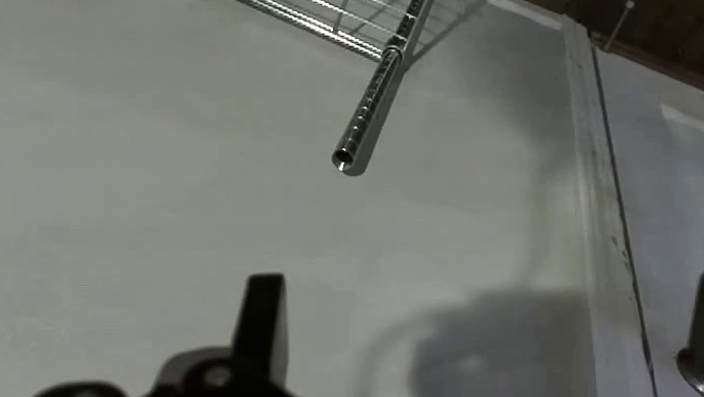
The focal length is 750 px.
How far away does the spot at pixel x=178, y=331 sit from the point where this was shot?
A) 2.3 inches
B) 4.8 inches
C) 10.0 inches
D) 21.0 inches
D)
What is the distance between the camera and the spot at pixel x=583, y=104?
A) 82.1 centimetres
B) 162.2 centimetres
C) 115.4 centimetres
C)
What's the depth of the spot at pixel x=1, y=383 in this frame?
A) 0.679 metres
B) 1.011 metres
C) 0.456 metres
C)
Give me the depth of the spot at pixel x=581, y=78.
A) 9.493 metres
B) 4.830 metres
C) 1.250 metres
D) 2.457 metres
C)
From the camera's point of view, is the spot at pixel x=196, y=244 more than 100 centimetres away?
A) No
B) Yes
A)
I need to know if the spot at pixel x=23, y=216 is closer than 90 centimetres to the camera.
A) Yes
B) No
A)
